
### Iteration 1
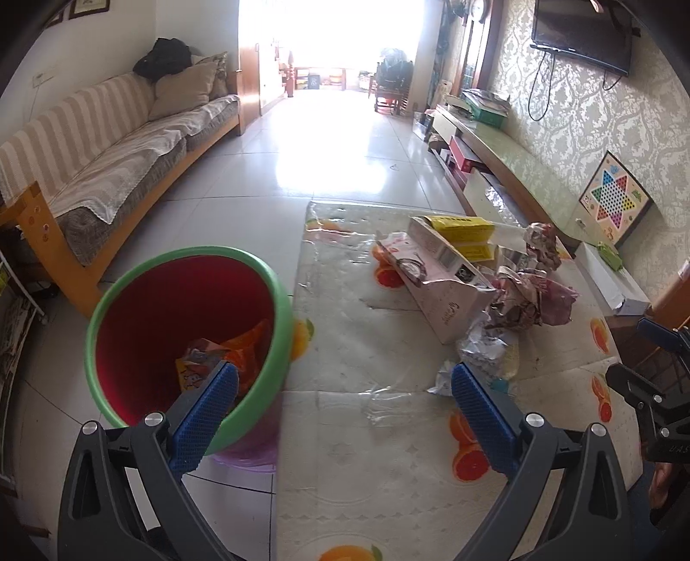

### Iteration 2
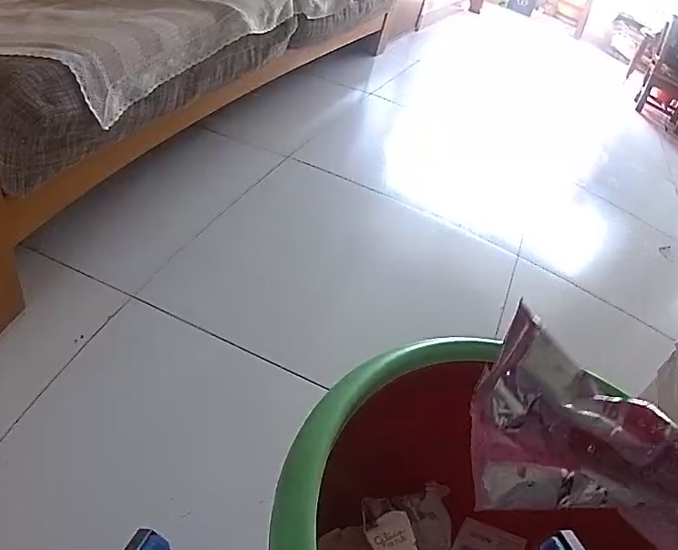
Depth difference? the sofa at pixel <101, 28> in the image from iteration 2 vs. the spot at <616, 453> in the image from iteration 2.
My estimate is 63.7 cm.

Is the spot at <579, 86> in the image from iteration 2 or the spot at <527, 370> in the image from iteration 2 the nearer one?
Going with the spot at <527, 370> in the image from iteration 2.

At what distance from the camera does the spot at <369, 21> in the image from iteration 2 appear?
189.2 cm, roughly.

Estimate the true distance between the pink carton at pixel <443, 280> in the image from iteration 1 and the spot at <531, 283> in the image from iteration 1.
About 10.6 cm, straight-line.

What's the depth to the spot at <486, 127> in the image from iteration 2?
Roughly 183.7 cm.

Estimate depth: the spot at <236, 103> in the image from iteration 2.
The camera is 153.7 cm from the spot at <236, 103> in the image from iteration 2.

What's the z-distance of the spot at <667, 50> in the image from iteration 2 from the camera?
256.1 cm from the camera.

